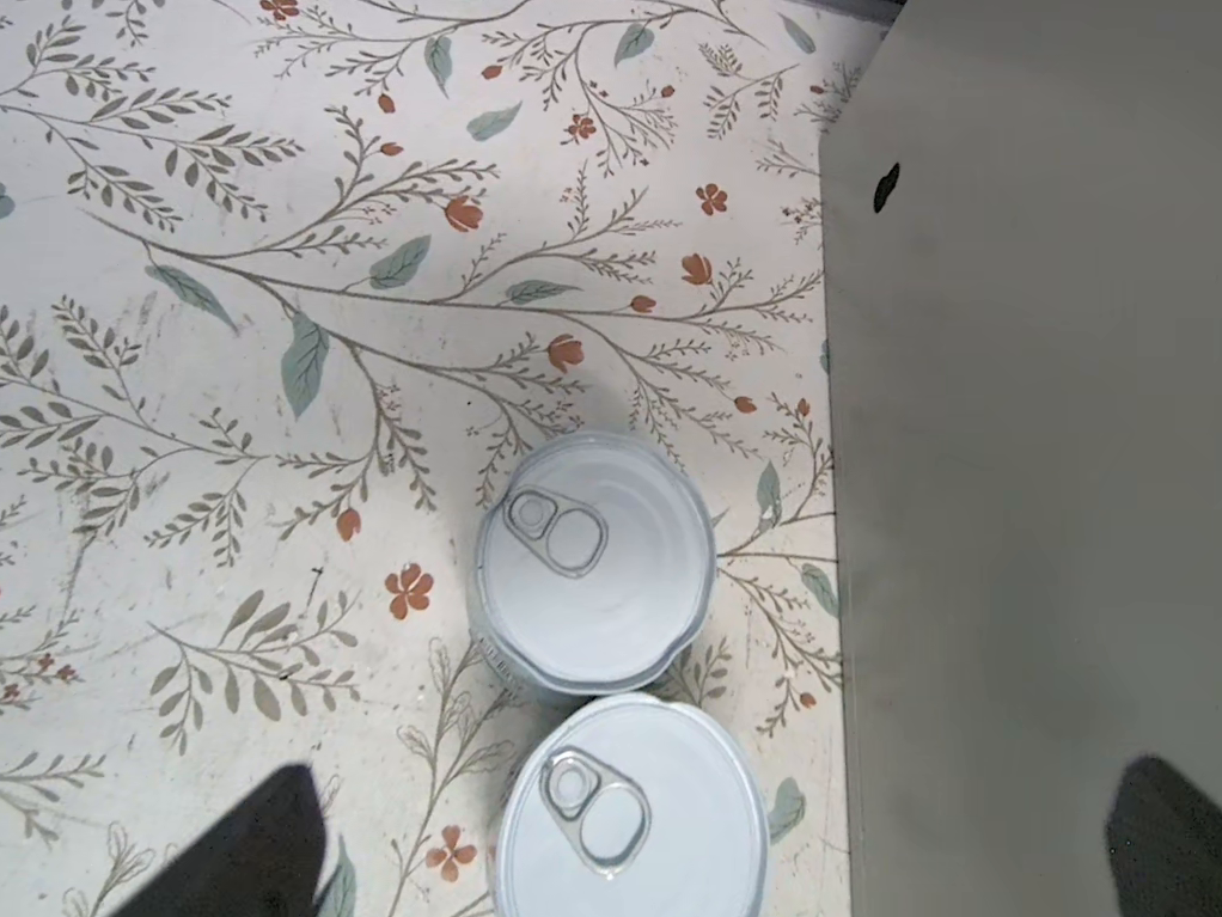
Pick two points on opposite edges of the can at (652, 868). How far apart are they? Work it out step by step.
Real span ≈ 7.4 cm
Edge pixels: (500, 831), (763, 896)
Span in pixels = √((763 − 500)² + (896 − 831)²) = 271 px
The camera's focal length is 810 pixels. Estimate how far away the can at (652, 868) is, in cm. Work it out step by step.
Distance = focal length × real span ÷ span in pixels = 810 × 7.4 ÷ 271 = 22.1 cm
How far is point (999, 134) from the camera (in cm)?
26.3
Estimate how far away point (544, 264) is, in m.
0.353
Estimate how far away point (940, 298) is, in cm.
28.5
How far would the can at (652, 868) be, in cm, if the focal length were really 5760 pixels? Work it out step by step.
Distance = focal length × real span ÷ span in pixels = 5760 × 7.4 ÷ 271 = 157.3 cm
